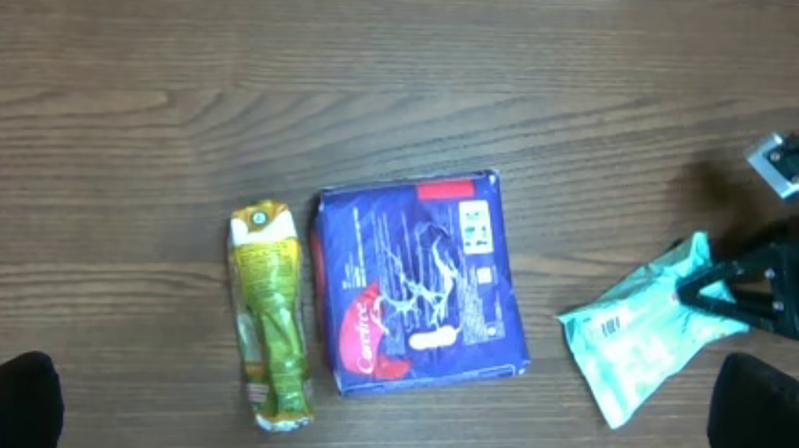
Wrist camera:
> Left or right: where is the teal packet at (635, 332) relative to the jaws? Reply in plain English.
Going by the photo, right.
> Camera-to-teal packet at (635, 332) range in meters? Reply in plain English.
The camera is 0.43 metres from the teal packet at (635, 332).
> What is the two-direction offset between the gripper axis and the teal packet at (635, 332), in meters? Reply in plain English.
The in-plane displacement from the gripper axis to the teal packet at (635, 332) amounts to 0.18 metres to the right and 0.22 metres down.
